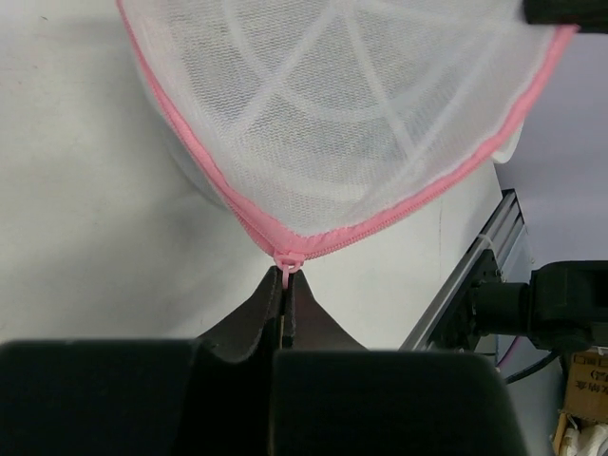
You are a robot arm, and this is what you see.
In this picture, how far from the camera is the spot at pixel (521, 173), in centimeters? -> Roughly 63.2 centimeters from the viewpoint.
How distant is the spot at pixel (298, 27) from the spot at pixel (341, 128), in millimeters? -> Roughly 40 millimeters.
